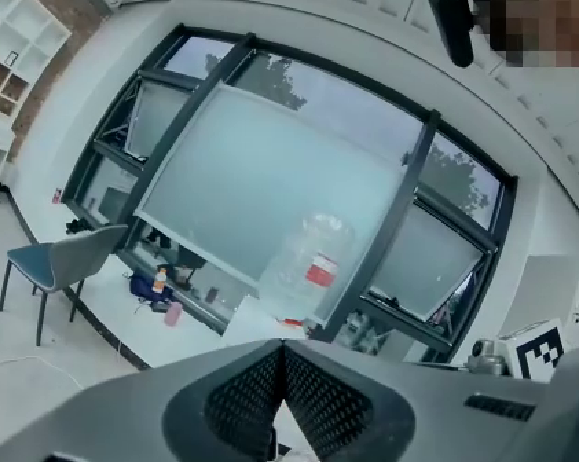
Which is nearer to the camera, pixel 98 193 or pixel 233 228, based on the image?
pixel 233 228

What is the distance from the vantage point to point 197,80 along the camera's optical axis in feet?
4.767

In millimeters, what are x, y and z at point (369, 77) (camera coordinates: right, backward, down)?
(654, -1432, -1261)

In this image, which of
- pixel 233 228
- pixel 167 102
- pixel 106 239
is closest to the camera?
pixel 106 239

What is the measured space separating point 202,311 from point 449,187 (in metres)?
2.081

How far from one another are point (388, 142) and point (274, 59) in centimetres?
123.6

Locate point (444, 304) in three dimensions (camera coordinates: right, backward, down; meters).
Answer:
(1.311, -1.461, 0.612)

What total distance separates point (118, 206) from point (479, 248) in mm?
3098

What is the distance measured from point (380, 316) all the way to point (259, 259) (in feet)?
2.921

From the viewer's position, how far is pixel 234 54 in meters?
1.468

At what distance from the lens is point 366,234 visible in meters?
1.351

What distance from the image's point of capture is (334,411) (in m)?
0.067

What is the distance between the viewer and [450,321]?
1331mm

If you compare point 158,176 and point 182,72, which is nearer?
point 158,176

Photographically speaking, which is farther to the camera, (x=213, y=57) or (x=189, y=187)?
(x=213, y=57)

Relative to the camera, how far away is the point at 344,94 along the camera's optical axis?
1.486 metres

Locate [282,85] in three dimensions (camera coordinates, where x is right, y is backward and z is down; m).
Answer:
(-0.054, -1.528, -1.204)

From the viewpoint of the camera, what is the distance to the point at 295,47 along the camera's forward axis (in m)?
1.486

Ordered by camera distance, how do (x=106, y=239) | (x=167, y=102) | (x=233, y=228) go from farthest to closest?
(x=167, y=102), (x=233, y=228), (x=106, y=239)

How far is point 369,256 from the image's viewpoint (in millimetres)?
1265

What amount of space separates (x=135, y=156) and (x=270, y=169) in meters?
1.398

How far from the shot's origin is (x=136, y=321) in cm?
100.3

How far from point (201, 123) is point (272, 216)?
0.983 metres
